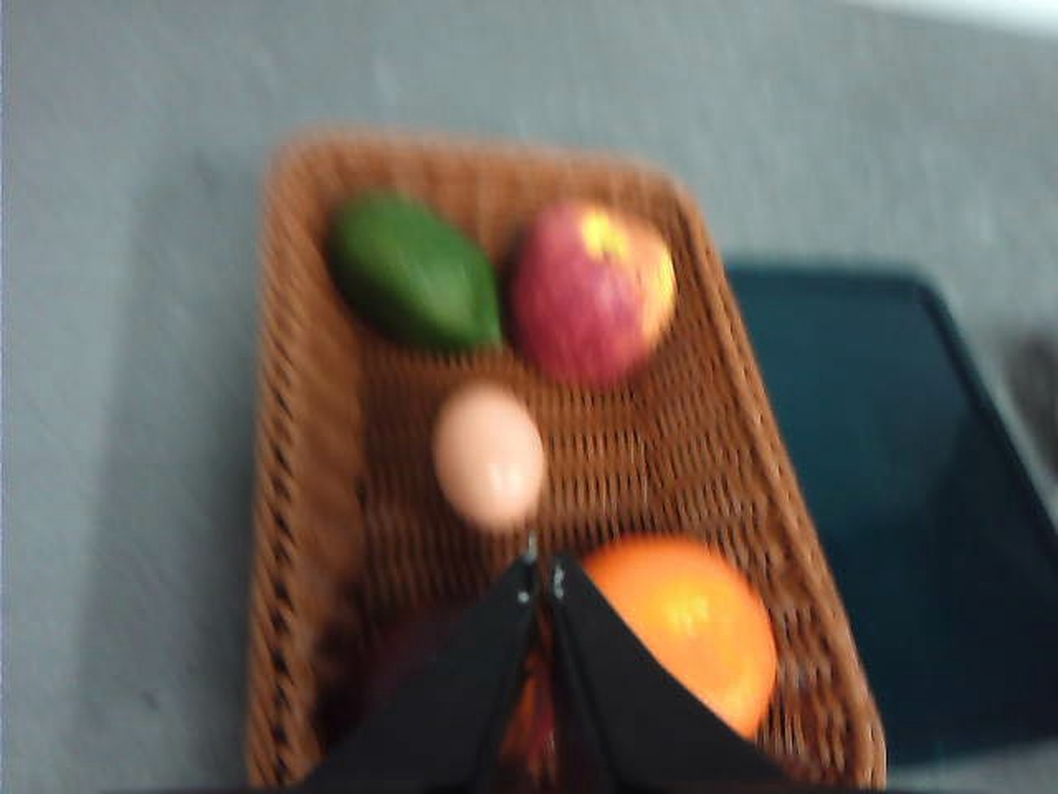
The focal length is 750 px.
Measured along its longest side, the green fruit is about 83 mm.
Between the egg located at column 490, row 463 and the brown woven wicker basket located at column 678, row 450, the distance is 94 mm.
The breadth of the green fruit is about 55 mm.
